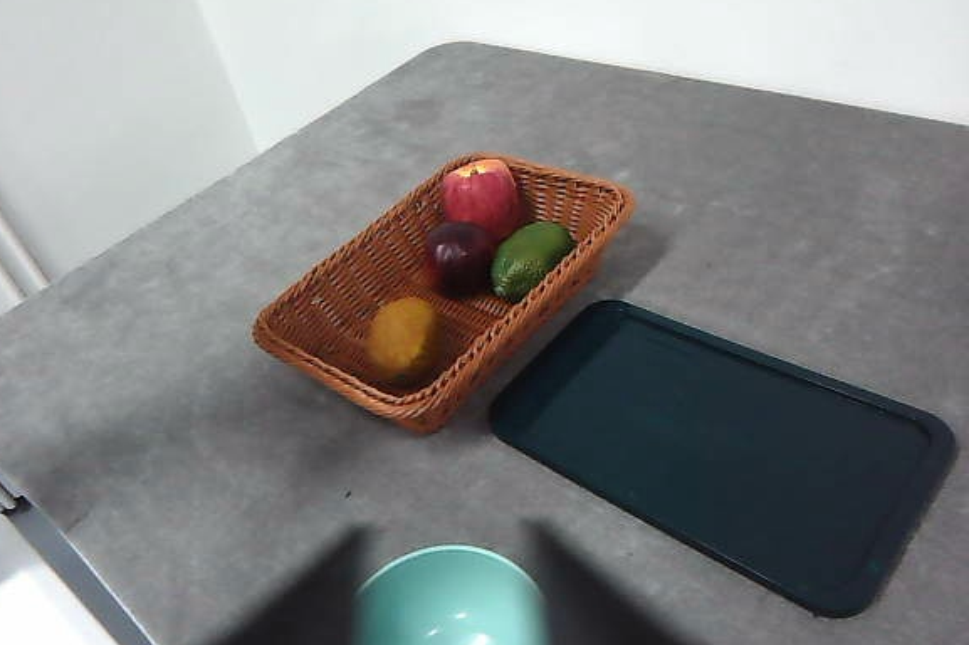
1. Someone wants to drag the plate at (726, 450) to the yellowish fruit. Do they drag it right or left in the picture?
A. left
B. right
A.
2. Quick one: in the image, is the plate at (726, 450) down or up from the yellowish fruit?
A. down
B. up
A.
